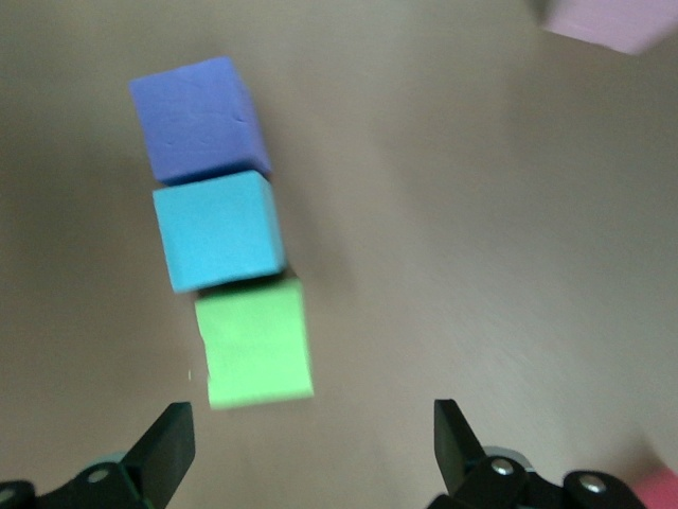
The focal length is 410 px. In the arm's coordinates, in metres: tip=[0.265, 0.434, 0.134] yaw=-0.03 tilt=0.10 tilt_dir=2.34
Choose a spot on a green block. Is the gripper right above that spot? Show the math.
Green block: pixel (252, 328)
Going straight down, the gripper lands at: (337, 329)
Error right in the picture ≈ -0.045 m
Error up in the picture ≈ 0.014 m
Picture right, in the arm's axes = (cos(yaw), sin(yaw)) = (cos(-0.03), sin(-0.03)) = (1.000, -0.030)
Picture up, in the arm's axes = (-sin(yaw), cos(yaw)) = (0.030, 1.000)
Move = error right · picture right + error up · picture up = -0.045 · (1.000, -0.030) + 0.014 · (0.030, 1.000) = (-0.045, 0.015) m
Target = tip + move = (0.265, 0.434) + (-0.045, 0.015) = (0.220, 0.449) m
Length of the move = √((-0.045)² + 0.015²) = 0.047 m
Lined up (within 0.02 m)? 0.047 ≥ 0.02, so no
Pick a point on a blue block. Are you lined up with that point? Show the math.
Blue block: pixel (196, 113)
Going straight down, the gripper lands at: (337, 329)
Error right in the picture ≈ -0.076 m
Error up in the picture ≈ 0.138 m
Picture right, in the arm's axes = (cos(yaw), sin(yaw)) = (cos(-0.03), sin(-0.03)) = (1.000, -0.030)
Picture up, in the arm's axes = (-sin(yaw), cos(yaw)) = (0.030, 1.000)
Move = error right · picture right + error up · picture up = -0.076 · (1.000, -0.030) + 0.138 · (0.030, 1.000) = (-0.072, 0.140) m
Target = tip + move = (0.265, 0.434) + (-0.072, 0.140) = (0.193, 0.574) m
Length of the move = √((-0.072)² + 0.140²) = 0.157 m
Lined up (within 0.02 m)? 0.157 ≥ 0.02, so no
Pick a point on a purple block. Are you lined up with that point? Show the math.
Purple block: pixel (625, 25)
Going straight down, the gripper lands at: (337, 329)
Error right in the picture ≈ 0.199 m
Error up in the picture ≈ 0.208 m
Picture right, in the arm's axes = (cos(yaw), sin(yaw)) = (cos(-0.03), sin(-0.03)) = (1.000, -0.030)
Picture up, in the arm's axes = (-sin(yaw), cos(yaw)) = (0.030, 1.000)
Move = error right · picture right + error up · picture up = 0.199 · (1.000, -0.030) + 0.208 · (0.030, 1.000) = (0.205, 0.202) m
Target = tip + move = (0.265, 0.434) + (0.205, 0.202) = (0.470, 0.636) m
Length of the move = √(0.205² + 0.202²) = 0.288 m
Lined up (within 0.02 m)? 0.288 ≥ 0.02, so no
